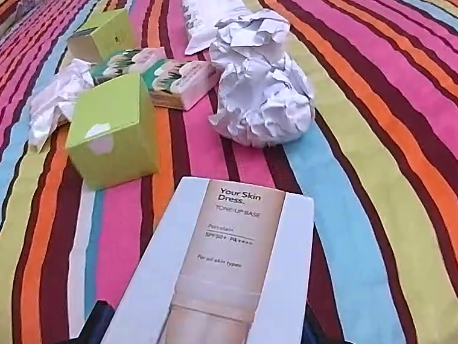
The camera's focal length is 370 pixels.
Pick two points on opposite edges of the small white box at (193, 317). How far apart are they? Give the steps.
True size: about 5.0 cm
Opposite edges: (120, 301), (300, 340)
Apparent size = sqrt((300 - 120)^2 + (340 - 301)^2) = 184 px
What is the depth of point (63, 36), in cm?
58.6
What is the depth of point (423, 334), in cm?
15.8
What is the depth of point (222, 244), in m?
0.114
